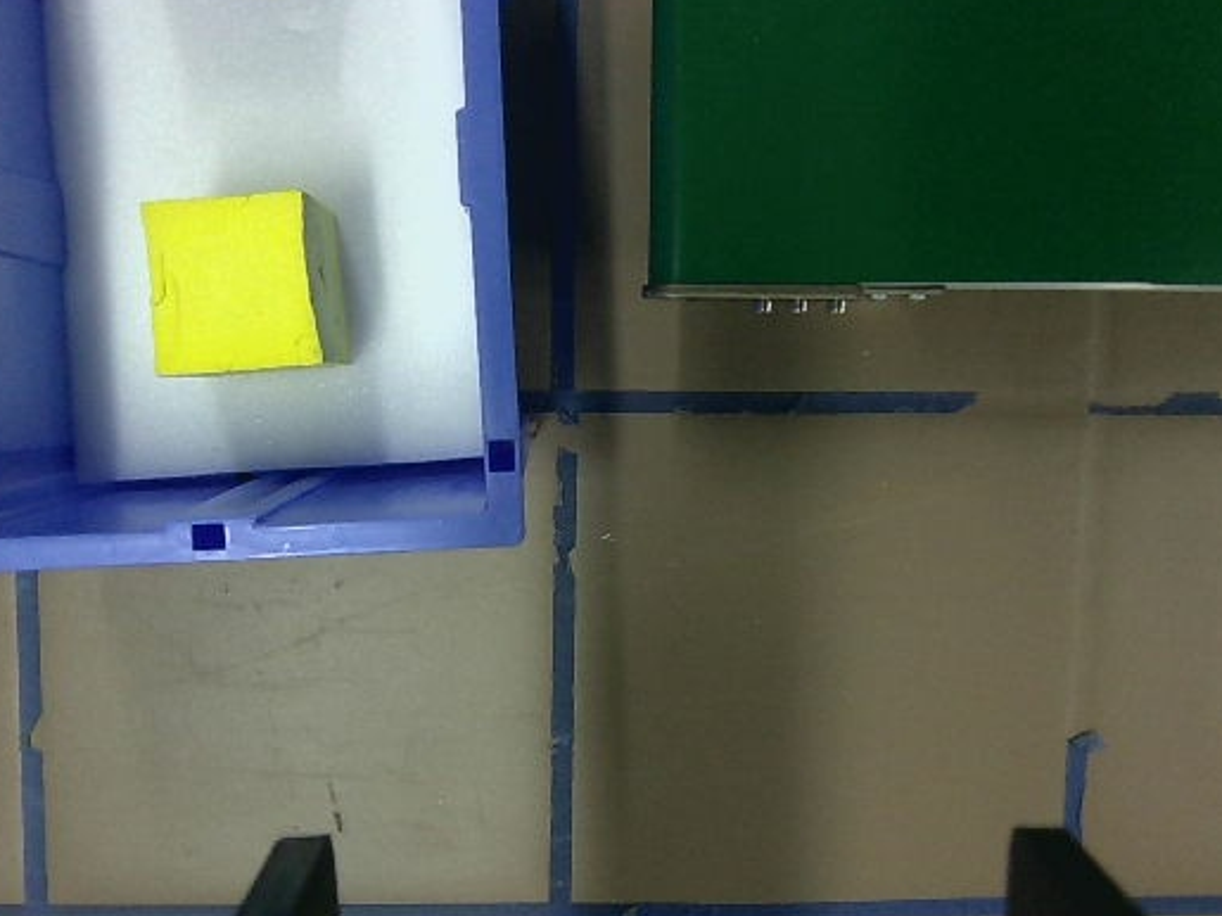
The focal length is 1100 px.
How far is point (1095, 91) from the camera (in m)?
0.410
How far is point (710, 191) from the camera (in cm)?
40.9
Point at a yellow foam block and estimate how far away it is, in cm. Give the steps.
Location: (247, 297)
Opposite edges: (153, 290), (340, 275)
Span in the image = sqrt((340 - 153)^2 + (290 - 275)^2) = 188 px
Physical span ≈ 7.1 cm
Distance from the camera = focal length * physical span / span in the image = 1100 * 7.1 / 188 = 41.5 cm
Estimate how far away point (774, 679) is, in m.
0.501
